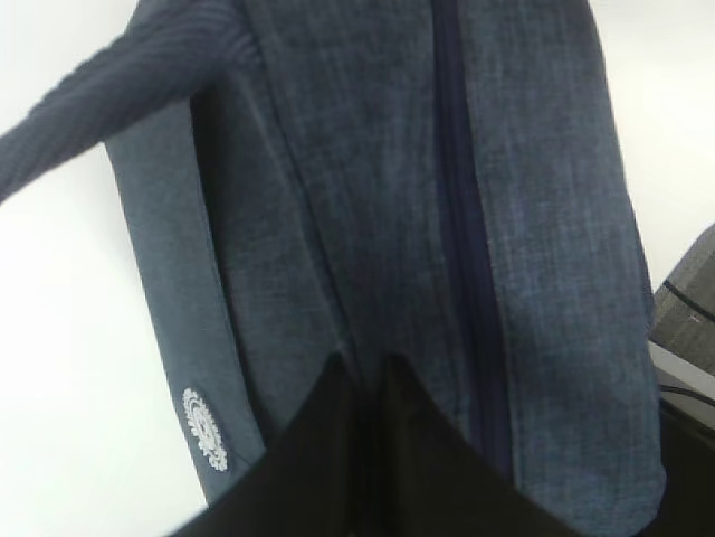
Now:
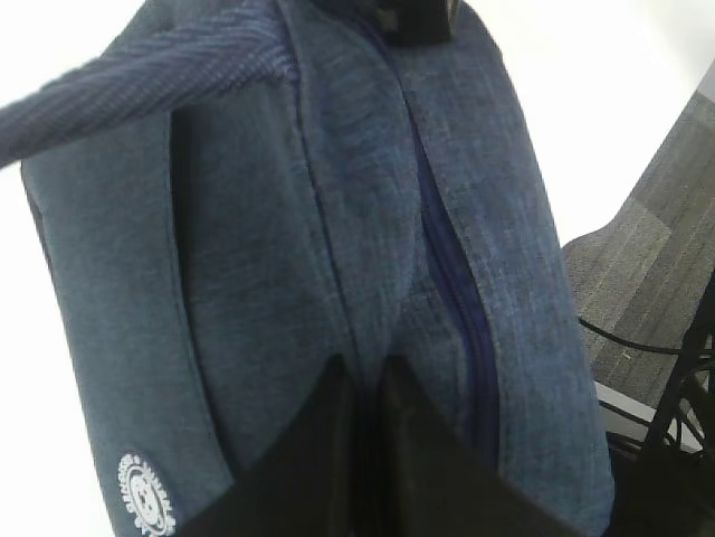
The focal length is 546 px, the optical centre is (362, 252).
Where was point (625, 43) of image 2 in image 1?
out of view
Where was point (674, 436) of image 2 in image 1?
out of view
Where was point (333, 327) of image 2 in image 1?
moved
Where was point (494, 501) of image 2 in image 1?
on the gripper
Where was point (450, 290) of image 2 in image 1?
moved
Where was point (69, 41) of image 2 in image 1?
out of view
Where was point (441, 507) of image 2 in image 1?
on the gripper
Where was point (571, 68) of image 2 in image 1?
out of view
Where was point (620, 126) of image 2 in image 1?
out of view
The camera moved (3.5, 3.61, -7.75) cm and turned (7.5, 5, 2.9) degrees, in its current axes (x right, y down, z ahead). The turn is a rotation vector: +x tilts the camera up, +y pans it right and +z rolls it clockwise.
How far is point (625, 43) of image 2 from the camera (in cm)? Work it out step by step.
In image 1: out of view, so can't triangulate
Depth by eye ≈ 47.5 cm
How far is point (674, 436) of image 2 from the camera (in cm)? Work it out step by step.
In image 1: out of view, so can't triangulate
Depth by eye ≈ 59.3 cm
